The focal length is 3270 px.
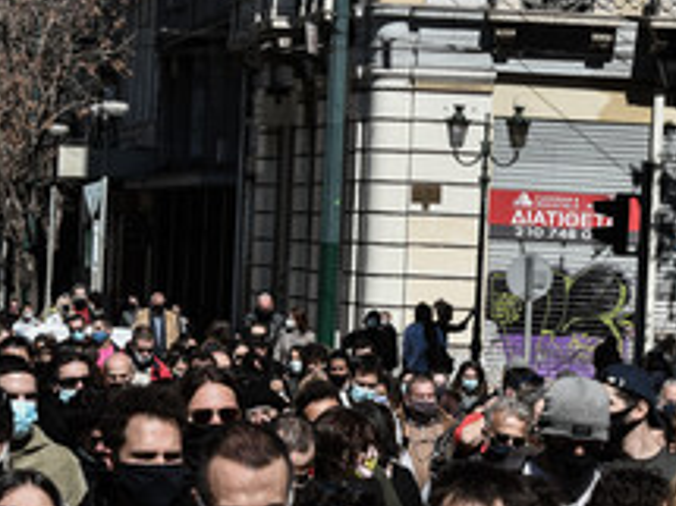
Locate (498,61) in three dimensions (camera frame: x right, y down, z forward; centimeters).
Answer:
(199, -238, 4071)

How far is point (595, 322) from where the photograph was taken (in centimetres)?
4085

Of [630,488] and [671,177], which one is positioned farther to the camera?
[671,177]

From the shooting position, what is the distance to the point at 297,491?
920 cm

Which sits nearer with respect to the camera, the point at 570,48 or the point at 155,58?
the point at 570,48

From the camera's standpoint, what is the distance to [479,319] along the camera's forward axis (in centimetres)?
4039

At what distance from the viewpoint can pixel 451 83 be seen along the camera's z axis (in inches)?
1599

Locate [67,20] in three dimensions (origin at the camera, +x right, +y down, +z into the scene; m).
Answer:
(-5.57, -4.79, 67.54)

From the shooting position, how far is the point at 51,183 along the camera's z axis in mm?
66646

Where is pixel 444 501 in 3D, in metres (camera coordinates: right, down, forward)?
(0.24, 0.56, 7.39)

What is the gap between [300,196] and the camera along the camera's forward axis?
154 ft

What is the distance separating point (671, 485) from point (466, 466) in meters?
2.64

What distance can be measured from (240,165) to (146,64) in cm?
1398

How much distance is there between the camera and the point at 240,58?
174ft

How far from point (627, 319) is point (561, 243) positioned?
1.26m

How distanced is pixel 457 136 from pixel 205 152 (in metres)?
19.2

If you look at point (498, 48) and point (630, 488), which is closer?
point (630, 488)

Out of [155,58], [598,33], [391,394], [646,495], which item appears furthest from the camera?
[155,58]

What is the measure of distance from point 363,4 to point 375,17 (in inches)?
19.9

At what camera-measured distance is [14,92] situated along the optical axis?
68948 mm

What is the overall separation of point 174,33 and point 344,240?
18037 millimetres

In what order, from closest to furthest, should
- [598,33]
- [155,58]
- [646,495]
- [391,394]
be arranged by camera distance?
[646,495], [391,394], [598,33], [155,58]

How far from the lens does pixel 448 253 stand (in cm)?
4066
